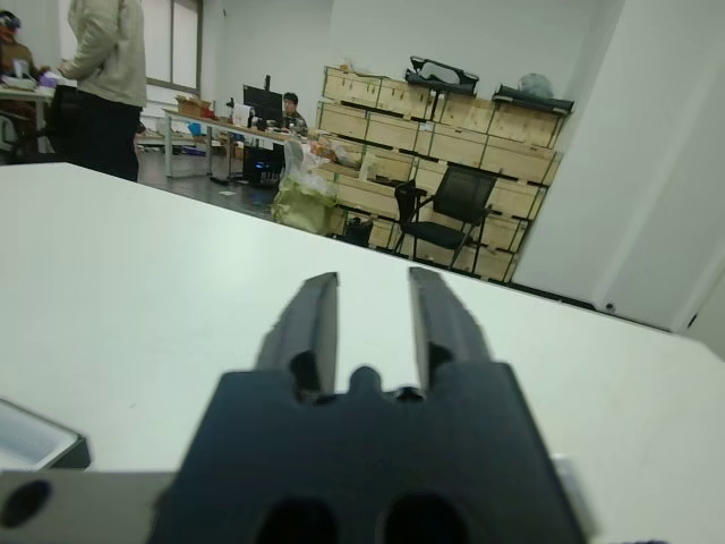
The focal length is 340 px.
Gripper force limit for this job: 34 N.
### Say whether the surface at (136, 462) sits closer to the lens than the black chair at (436, 222) does. Return a boolean.
true

### In three-dimensional space, how far apart are the surface at (247, 40) and the black chair at (436, 222)?
about 10.9 ft

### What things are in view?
Gripper, white table, people, chairs, wooden boxes, monitor, bags

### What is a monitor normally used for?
Displaying a computer's output

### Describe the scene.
A dark two-fingered gripper points out over a mostly empty white tabletop. Behind it is a workroom with stacked pale wooden boxes, a mesh-backed chair and a cluttered desk. A few people are in the background on the left.

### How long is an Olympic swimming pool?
50 metres

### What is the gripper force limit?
34 N

### Guess how far the surface at (644, 280) is from the lens.
about 8.4 ft

